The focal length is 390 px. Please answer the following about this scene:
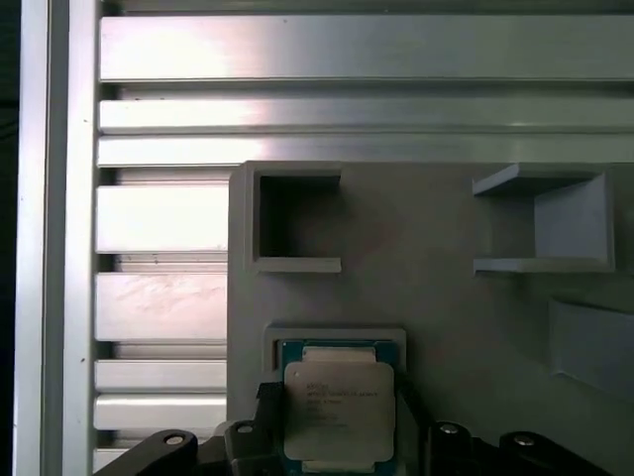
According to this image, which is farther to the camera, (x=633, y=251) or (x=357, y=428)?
(x=633, y=251)

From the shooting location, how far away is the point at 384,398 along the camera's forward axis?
0.490 ft

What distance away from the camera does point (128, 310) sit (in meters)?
0.179

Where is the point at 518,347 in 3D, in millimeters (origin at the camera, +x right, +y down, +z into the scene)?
(89, 46, 171)

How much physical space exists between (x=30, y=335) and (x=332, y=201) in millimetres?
150

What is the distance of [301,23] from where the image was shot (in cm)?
18.3

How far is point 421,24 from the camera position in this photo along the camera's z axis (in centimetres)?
18.3

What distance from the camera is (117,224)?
180 mm

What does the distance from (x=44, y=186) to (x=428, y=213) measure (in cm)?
17.6

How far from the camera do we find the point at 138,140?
182 mm

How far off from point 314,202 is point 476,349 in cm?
9.5

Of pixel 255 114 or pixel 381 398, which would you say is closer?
pixel 381 398

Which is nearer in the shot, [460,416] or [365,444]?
[365,444]

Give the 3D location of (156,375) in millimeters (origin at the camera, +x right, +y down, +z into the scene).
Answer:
(-72, 61, 178)

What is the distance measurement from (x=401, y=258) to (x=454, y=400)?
2.58 inches

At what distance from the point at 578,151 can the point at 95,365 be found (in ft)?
0.799

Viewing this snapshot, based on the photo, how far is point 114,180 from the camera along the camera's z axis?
184 mm

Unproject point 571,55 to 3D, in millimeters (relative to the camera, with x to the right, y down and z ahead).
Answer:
(120, -88, 182)

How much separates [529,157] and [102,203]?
199 mm

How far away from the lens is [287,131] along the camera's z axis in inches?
7.16

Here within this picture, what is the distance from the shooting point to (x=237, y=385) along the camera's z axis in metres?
0.169
